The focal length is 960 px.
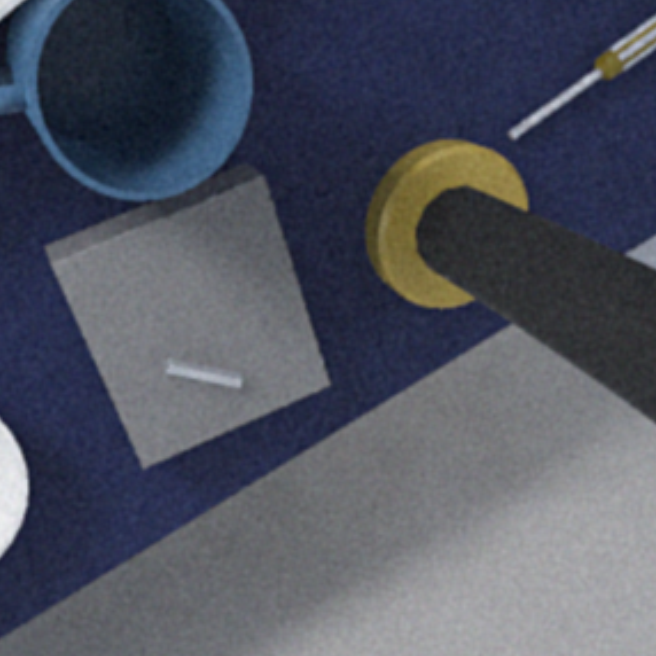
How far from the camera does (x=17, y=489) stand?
473mm

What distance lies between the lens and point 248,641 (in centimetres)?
81.9

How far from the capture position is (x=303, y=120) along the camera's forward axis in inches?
19.65

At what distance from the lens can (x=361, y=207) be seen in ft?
1.731

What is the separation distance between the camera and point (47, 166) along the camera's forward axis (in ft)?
1.505

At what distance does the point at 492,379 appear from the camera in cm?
98.9

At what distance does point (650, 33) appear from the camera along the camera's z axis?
1.772 ft
